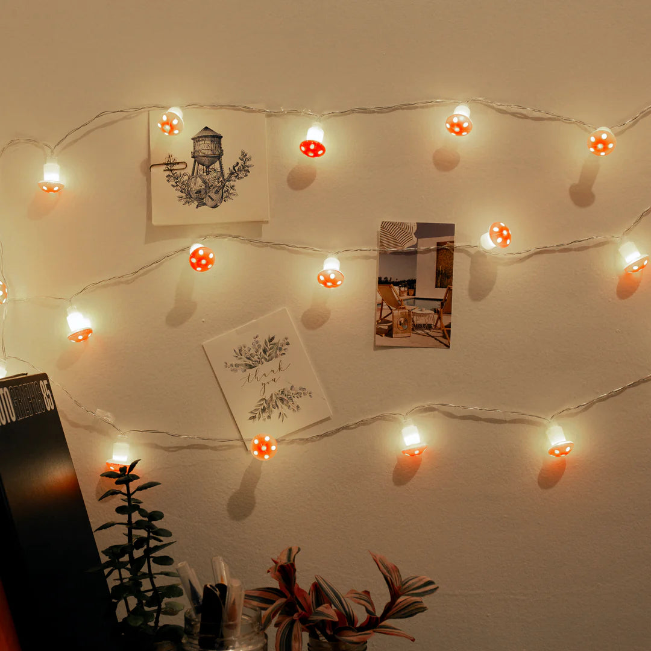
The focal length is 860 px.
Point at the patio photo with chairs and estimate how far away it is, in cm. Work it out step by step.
Position in the image: (415, 285)
Opposite edges: (411, 346), (418, 222)
Apparent size = √((418 - 411)² + (346 - 222)²) = 124 px
Physical size ≈ 14.8 cm
Depth = focal length · physical size / apparent size = 860 · 14.8 / 124 = 102.6 cm
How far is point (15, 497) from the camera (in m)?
0.842
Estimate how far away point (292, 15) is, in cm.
102.6
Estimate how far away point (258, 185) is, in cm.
102.2
